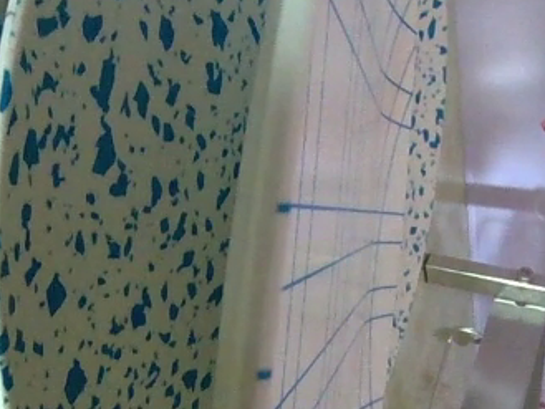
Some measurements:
The camera sees the spot at (22, 37) at a depth of 0.090 m.
The blue-speckled plate at (123, 214) sits 0.127 m from the camera.
The additional distance from the camera to the spot at (4, 68), beyond the spot at (279, 178), is 0.024 m.
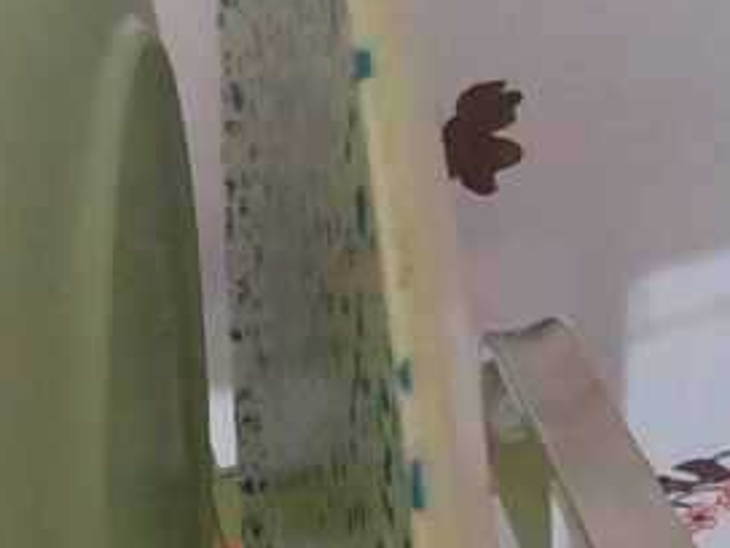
The camera sees the spot at (138, 79) at a depth of 0.136 m.
The spot at (495, 216) sits 0.403 m from the camera.
The additional distance from the camera to the spot at (500, 350), beyond the spot at (476, 530), is 0.207 m.
